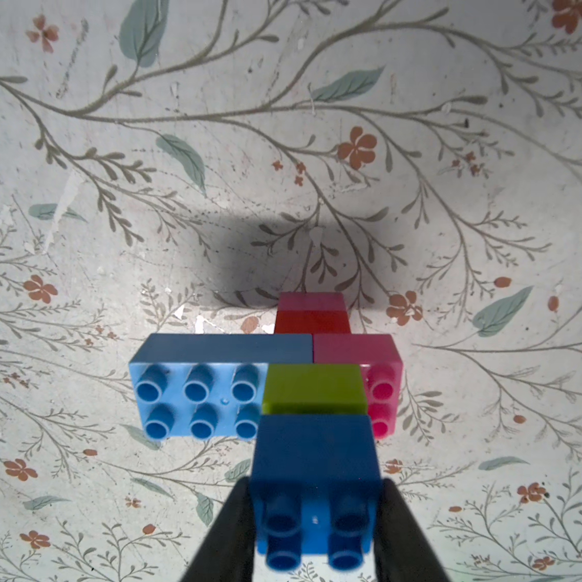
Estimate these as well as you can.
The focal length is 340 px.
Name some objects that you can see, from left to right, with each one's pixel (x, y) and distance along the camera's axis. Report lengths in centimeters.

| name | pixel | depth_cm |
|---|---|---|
| pink toy block | [288, 301] | 16.3 |
| lime green toy block | [295, 389] | 10.8 |
| red toy block | [295, 322] | 14.9 |
| pink toy block | [380, 361] | 12.2 |

